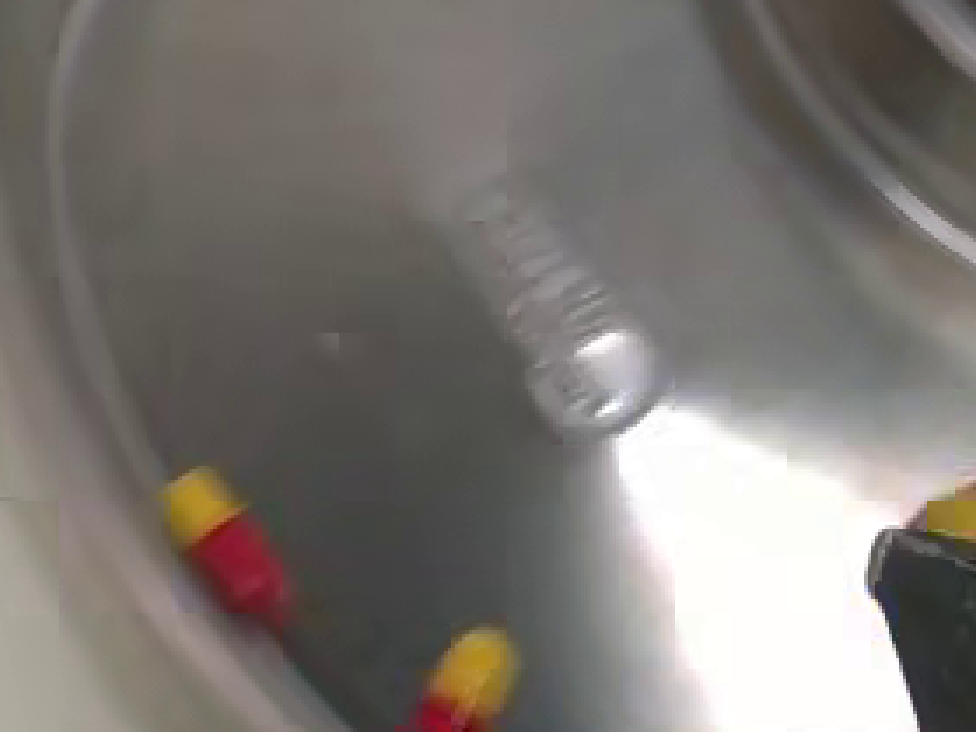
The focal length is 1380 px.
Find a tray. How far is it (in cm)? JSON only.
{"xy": [488, 145], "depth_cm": 18.7}
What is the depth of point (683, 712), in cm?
15.1
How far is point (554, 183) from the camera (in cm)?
18.4
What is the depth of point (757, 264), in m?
0.178
